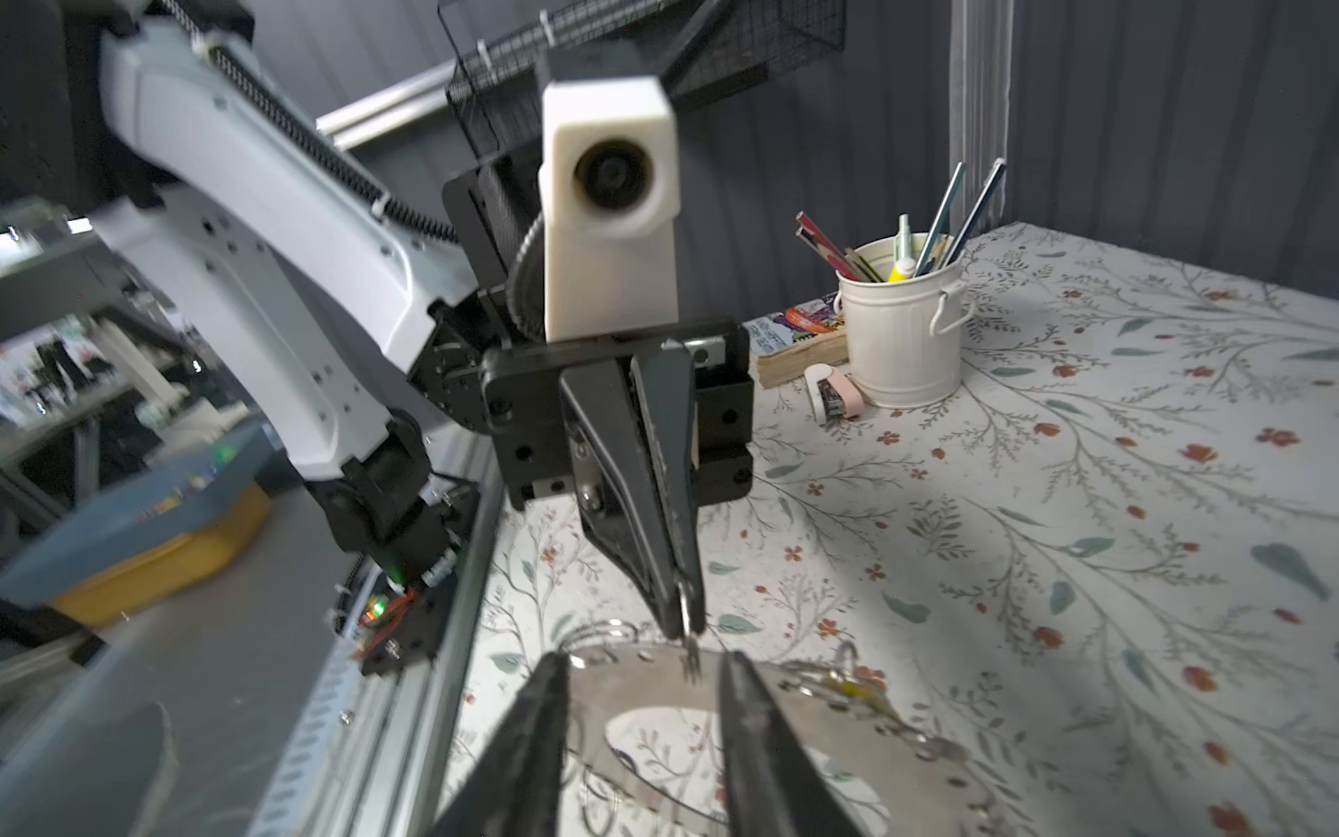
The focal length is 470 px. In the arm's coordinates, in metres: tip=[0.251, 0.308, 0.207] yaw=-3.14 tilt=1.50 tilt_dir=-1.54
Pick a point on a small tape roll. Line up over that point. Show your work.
Small tape roll: at (842, 387)
Spot straight below the gripper: below the image
Error right in the image ≈ 0.146 m
Error up in the image ≈ 0.326 m
Image right, in the arm's axes = (cos(yaw), sin(yaw)) = (cos(-3.14), sin(-3.14)) = (-1.000, -0.002)
Image up, in the arm's axes = (-sin(yaw), cos(yaw)) = (0.002, -1.000)
Move = error right × image right + error up × image up = 0.146 × (-1.000, -0.002) + 0.326 × (0.002, -1.000) = (-0.145, -0.326) m
Target = tip + move = (0.251, 0.308) + (-0.145, -0.326) = (0.106, -0.018) m
Distance to move = √((-0.145)² + (-0.326)²) = 0.357 m
Lined up already (within 0.02 m)? 0.357 ≥ 0.02, so no
